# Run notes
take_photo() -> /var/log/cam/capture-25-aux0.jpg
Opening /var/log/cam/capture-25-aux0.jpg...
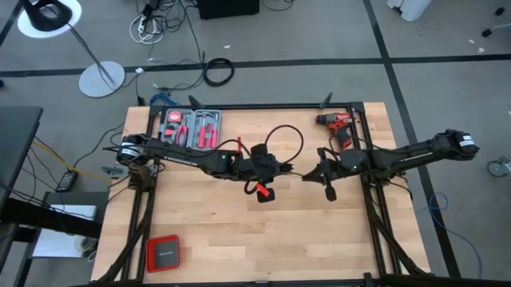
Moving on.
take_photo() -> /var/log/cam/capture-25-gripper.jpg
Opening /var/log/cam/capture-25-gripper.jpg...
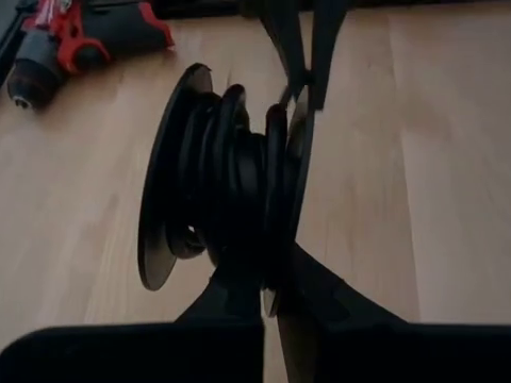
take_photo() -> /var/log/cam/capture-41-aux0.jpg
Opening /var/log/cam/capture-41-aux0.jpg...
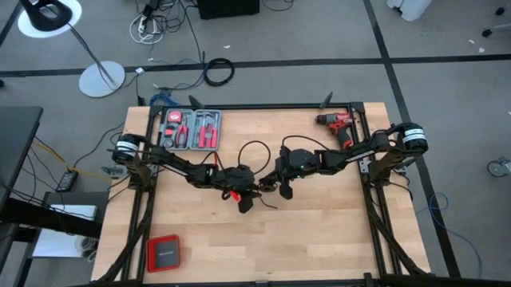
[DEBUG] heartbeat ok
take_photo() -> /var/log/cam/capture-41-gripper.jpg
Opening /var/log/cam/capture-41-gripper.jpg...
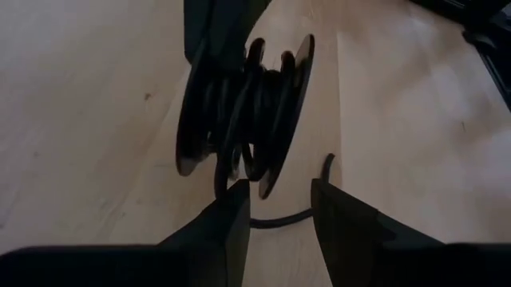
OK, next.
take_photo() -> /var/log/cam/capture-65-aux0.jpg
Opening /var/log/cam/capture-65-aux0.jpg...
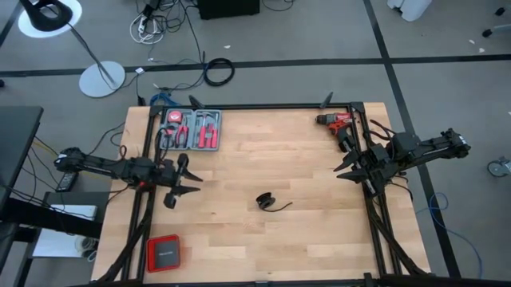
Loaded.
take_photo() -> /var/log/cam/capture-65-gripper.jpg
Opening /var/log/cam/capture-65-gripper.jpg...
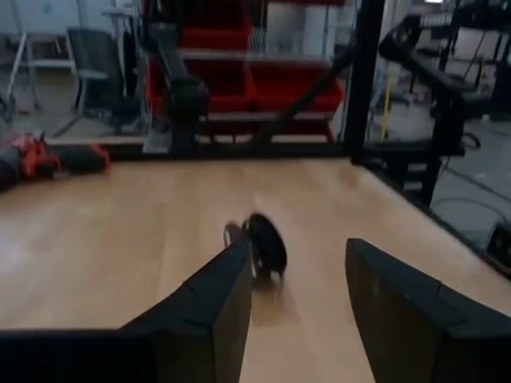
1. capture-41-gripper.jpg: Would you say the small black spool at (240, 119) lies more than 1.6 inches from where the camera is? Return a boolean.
true
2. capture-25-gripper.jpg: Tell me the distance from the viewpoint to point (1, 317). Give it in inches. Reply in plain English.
The depth at point (1, 317) is 11.0 inches.
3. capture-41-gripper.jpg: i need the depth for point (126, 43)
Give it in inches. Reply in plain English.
Looking through the camera, point (126, 43) is about 7.4 inches away.
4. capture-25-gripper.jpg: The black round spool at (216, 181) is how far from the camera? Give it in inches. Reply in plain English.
The black round spool at (216, 181) has a depth from the camera of 3.9 inches.
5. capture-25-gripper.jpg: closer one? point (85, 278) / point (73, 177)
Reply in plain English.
From the camera's viewpoint, the closer of point (85, 278) and point (73, 177) is point (85, 278).
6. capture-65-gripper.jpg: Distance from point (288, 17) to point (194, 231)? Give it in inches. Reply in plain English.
distance from point (194, 231) to point (288, 17) is roughly 82.0 inches
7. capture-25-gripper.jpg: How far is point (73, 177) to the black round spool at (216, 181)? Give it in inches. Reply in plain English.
The direct distance between point (73, 177) and the black round spool at (216, 181) works out to 11.7 inches.
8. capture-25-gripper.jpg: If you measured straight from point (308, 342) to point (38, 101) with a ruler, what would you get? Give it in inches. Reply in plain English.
A straight line from point (308, 342) to point (38, 101) would be 16.5 inches long.
